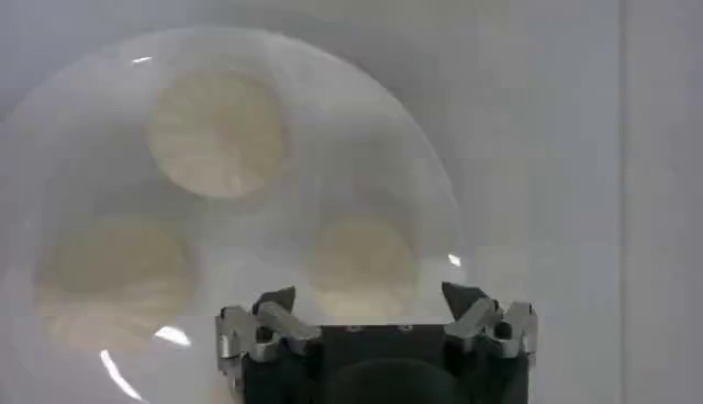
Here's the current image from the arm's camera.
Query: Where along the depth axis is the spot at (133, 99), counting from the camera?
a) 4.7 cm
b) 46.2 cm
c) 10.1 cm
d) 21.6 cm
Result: d
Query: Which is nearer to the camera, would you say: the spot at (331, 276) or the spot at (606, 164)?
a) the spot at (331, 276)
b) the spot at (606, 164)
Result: a
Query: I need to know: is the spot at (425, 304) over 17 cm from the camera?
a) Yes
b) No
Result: a
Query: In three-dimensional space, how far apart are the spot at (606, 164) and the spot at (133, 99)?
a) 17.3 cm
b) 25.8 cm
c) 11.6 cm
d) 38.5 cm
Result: d
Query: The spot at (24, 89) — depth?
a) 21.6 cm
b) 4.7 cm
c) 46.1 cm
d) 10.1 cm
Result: a
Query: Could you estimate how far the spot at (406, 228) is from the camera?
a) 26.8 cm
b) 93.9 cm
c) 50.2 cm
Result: a
